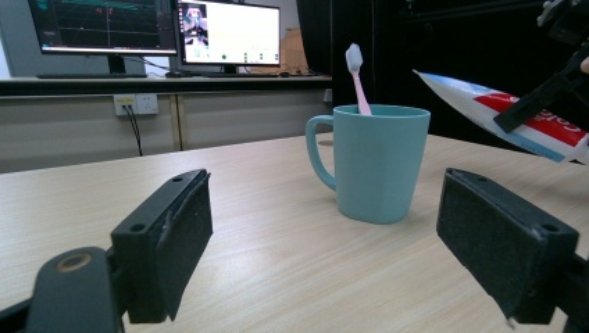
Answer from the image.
(1) Please determine whether the tube located at column 484, row 104 is closer to the camera than the spot at pixel column 57, row 68.
Solution: Yes
(2) what is distance of the pink toothbrush located at column 361, row 97 to the camera
Solution: 0.32 meters
(3) Give the depth of the mug located at column 371, row 163 relative to the camera.
Solution: 0.26 meters
